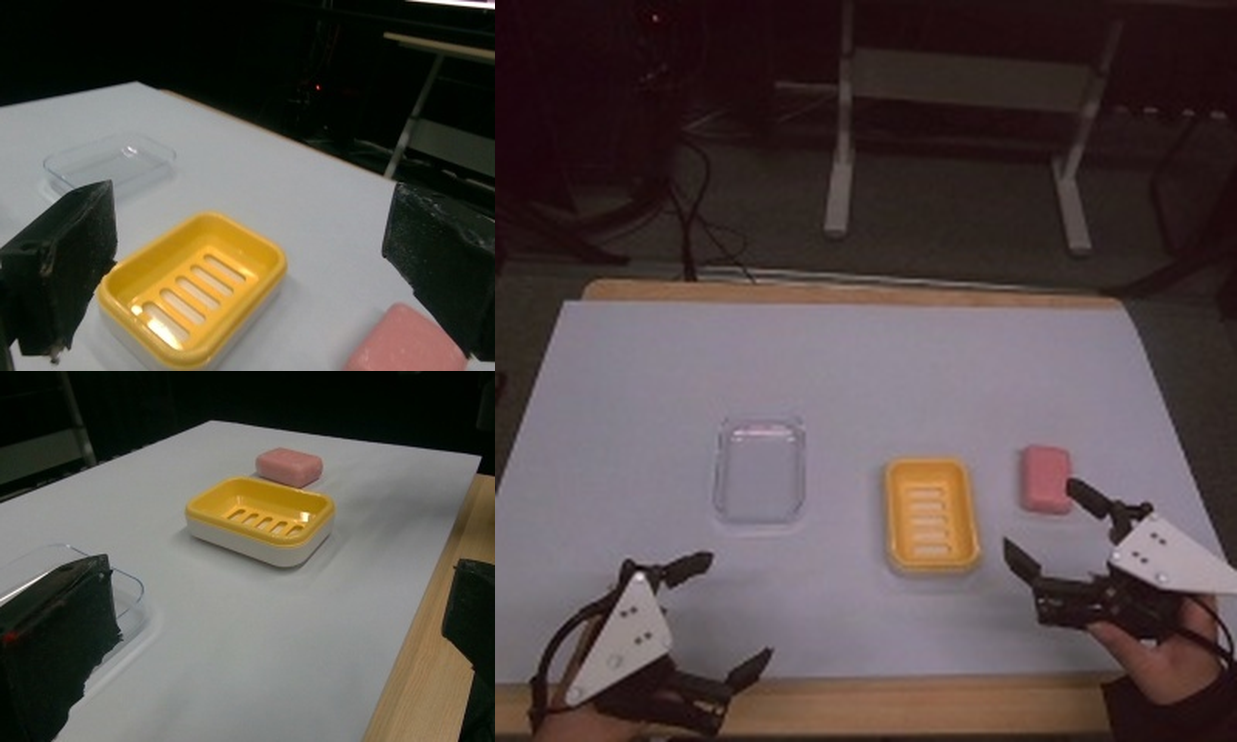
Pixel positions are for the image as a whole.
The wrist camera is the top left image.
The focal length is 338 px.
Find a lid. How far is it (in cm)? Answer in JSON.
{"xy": [108, 162], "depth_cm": 42.3}
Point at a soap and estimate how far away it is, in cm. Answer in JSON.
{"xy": [406, 345], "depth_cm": 21.6}
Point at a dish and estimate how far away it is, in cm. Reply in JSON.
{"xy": [194, 291], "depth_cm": 25.9}
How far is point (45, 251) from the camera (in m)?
0.062
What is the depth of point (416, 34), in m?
1.249
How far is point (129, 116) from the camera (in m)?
0.559
